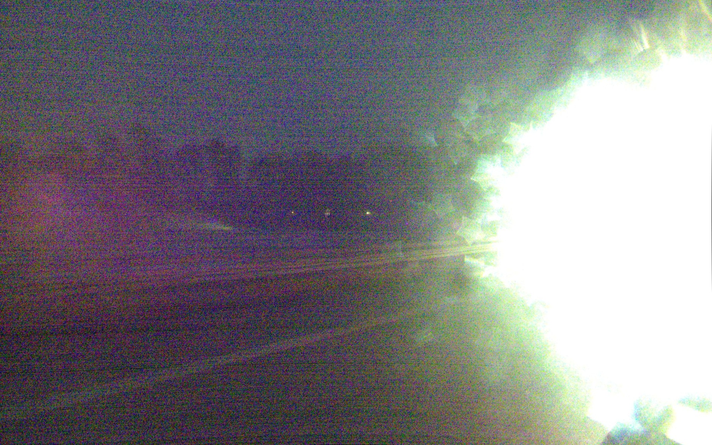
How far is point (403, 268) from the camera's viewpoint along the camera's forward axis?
1055 centimetres

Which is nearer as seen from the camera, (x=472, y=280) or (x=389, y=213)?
(x=472, y=280)

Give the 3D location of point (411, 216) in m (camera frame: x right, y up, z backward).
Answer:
(3.18, 0.12, -19.58)

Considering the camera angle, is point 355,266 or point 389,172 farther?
point 389,172

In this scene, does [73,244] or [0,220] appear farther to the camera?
[0,220]

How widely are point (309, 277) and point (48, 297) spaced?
4.64m

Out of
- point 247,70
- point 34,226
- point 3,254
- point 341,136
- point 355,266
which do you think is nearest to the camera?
point 247,70

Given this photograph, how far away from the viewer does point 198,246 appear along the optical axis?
45.1 m

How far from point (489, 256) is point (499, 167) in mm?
13585

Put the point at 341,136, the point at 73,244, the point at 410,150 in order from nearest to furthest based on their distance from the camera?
the point at 341,136
the point at 410,150
the point at 73,244

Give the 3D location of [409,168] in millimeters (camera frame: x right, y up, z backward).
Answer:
(3125, 2596, -19756)

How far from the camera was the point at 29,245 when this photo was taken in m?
41.1

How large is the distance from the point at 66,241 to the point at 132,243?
7.83 meters

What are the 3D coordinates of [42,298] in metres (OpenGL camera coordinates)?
(-5.01, -1.26, -5.98)

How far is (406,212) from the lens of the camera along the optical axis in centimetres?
1987

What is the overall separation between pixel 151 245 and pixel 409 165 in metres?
38.0

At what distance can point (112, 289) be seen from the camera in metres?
6.14

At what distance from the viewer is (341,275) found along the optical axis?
29.6 feet

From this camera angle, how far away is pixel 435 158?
20.5 metres

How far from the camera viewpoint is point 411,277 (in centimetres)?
1056

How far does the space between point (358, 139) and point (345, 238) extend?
67173mm

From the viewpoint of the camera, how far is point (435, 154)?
20950 mm

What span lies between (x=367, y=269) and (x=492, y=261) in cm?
615
